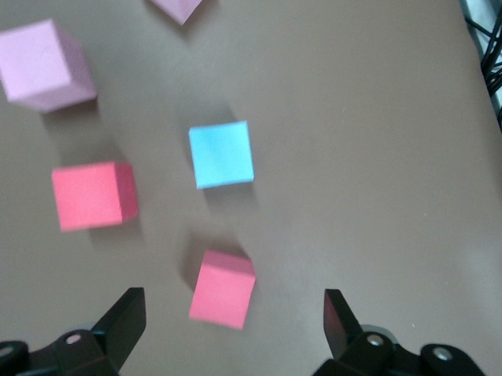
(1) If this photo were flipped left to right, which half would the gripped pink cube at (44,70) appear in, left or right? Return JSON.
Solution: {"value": "right"}
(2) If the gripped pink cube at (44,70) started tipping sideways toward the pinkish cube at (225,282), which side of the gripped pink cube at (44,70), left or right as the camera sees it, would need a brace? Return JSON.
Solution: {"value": "right"}
